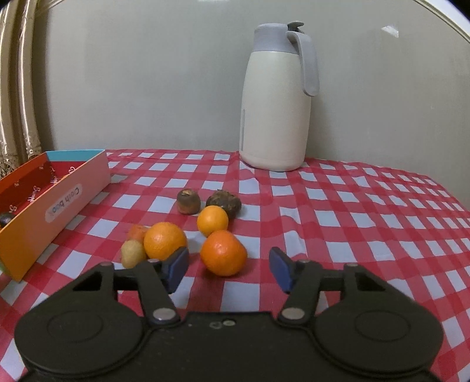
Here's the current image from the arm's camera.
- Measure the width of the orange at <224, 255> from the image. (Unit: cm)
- 3.4 centimeters.
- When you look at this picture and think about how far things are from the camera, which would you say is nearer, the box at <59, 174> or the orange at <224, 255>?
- The orange.
